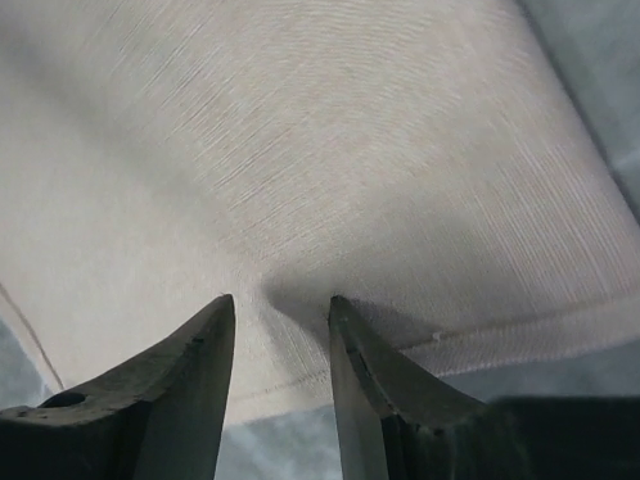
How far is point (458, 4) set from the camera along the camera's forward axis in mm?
104

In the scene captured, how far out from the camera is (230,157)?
0.472ft

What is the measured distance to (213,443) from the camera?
0.391 feet

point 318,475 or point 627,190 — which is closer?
point 627,190

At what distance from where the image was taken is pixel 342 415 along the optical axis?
114mm

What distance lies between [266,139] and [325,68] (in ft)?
0.084

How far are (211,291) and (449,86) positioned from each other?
102mm

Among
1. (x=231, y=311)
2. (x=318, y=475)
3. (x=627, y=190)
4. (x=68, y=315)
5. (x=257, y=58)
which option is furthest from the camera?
(x=68, y=315)

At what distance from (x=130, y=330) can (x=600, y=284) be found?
0.545 ft

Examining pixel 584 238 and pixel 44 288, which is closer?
pixel 584 238

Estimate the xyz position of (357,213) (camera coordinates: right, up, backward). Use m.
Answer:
(0.010, 0.007, -0.135)

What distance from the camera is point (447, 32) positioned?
0.108 m

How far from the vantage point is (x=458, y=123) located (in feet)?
0.377

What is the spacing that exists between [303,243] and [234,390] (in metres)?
0.077

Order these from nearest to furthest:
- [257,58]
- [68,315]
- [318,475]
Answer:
[257,58] → [318,475] → [68,315]

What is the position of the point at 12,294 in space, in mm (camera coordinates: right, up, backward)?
(-149, -26, -235)

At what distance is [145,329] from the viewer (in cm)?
19.6

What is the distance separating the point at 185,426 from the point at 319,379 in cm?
8.1

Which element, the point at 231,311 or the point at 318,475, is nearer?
the point at 231,311

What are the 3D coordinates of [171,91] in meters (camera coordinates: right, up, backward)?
(-0.043, 0.042, -0.143)

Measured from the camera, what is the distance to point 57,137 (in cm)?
17.3

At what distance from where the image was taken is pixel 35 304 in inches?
8.97

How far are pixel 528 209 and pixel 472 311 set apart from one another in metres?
0.033
